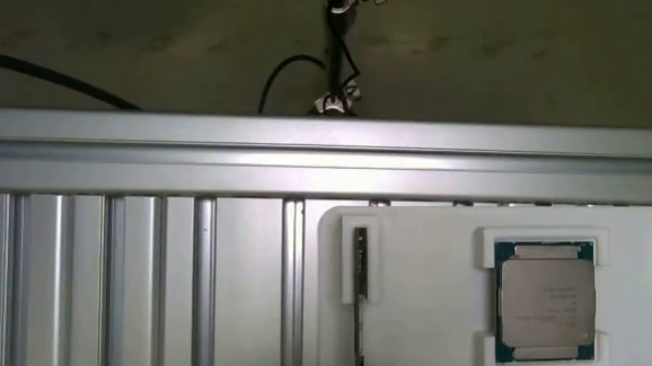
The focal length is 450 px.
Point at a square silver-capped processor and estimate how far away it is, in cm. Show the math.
Location: (547, 296)
Edges: (500, 302), (595, 302)
Span in pixels = 595 - 500 = 95 px
Physical span ≈ 4.2 cm
Depth = focal length * physical span / span in pixels = 450 * 4.2 / 95 = 19.9 cm
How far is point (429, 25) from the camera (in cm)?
111.1
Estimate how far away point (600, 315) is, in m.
0.21
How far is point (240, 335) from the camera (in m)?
0.20
